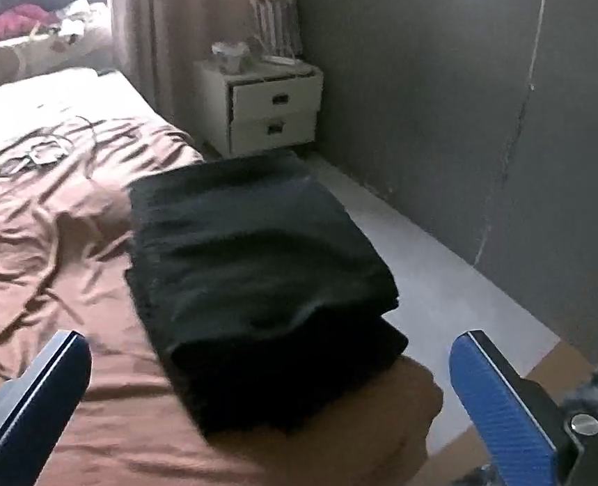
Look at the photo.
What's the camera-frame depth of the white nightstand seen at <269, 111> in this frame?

1.8 metres.

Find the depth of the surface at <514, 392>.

0.1 metres.

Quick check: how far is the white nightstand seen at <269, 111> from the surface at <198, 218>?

1.5 metres.

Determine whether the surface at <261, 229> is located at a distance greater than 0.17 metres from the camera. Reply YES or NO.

YES.

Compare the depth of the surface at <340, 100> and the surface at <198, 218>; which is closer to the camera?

The surface at <198, 218>.

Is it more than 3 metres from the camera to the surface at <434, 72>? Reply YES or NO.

NO.

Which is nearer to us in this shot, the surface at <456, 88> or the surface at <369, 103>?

The surface at <456, 88>.

